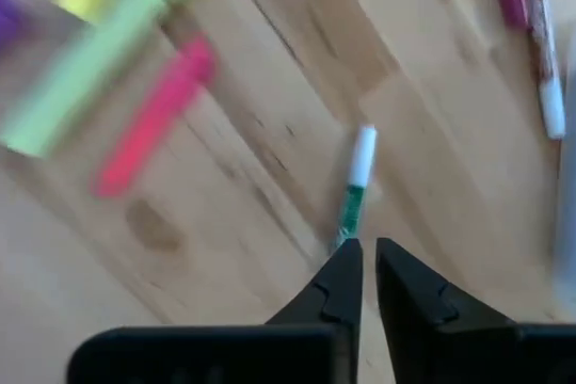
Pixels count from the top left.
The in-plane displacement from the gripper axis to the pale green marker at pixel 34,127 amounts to 5.6 inches left and 1.2 inches up.
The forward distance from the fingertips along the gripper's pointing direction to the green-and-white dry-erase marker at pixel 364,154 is 3.0 inches.
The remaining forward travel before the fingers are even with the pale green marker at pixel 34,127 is 2.1 inches.
